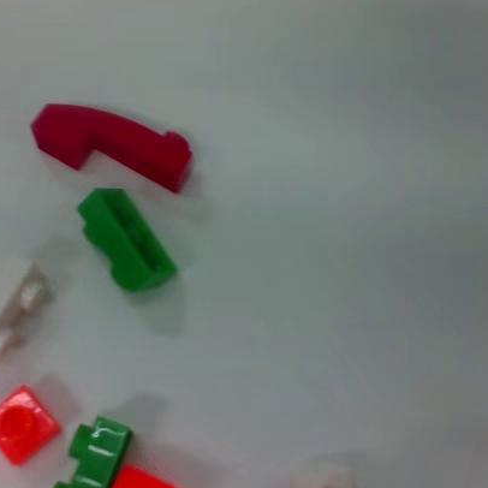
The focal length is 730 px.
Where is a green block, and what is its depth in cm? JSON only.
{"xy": [117, 227], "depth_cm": 21.2}
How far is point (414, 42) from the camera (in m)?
0.250
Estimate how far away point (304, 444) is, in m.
0.208
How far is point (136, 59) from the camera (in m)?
0.247
